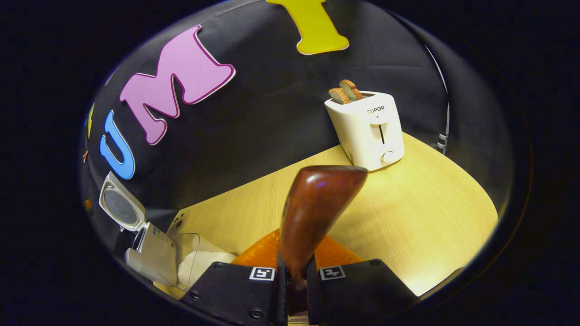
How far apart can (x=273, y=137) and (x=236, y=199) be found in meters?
0.27

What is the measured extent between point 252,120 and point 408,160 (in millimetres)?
399

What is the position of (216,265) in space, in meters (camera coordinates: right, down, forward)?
(-0.046, 0.070, 0.061)

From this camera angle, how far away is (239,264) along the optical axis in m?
0.07

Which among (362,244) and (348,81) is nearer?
(362,244)

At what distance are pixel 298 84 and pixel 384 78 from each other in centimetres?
26.2

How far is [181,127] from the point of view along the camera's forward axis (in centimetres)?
30.8

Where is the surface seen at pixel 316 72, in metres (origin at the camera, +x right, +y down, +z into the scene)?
(0.065, -0.271, 0.292)

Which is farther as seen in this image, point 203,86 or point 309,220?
point 203,86

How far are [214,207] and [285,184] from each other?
1.064 feet

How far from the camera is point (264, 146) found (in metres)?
0.42

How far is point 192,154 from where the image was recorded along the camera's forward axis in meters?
0.38

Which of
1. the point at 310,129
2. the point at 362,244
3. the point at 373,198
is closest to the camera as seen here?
the point at 362,244

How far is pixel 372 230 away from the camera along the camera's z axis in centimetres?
18.4

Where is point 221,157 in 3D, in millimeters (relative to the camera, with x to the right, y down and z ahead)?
(-218, -32, 421)

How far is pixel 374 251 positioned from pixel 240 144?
1.391 ft

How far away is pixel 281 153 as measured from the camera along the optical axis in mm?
445

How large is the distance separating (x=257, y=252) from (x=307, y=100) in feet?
1.25

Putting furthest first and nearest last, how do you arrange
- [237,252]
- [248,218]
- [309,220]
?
[248,218] > [237,252] > [309,220]

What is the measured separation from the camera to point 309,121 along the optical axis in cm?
38.6

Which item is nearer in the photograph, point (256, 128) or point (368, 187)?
point (368, 187)

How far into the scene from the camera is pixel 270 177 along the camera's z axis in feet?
1.56

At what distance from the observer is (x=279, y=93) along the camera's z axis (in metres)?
0.32
